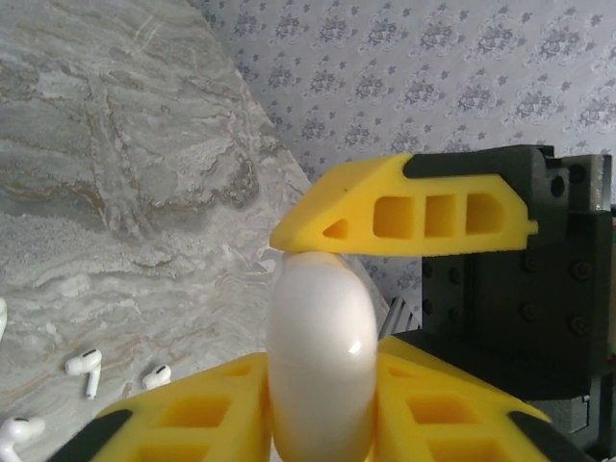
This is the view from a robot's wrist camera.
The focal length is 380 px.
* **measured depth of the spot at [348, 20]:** 25.0 inches.
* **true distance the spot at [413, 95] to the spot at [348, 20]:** 6.6 inches.
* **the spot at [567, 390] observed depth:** 4.2 inches.
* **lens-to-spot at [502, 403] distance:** 2.5 inches.
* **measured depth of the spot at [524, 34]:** 21.7 inches.
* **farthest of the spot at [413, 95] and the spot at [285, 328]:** The spot at [413, 95].
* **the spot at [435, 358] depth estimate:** 5.2 inches.
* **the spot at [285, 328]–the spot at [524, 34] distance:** 25.9 inches.
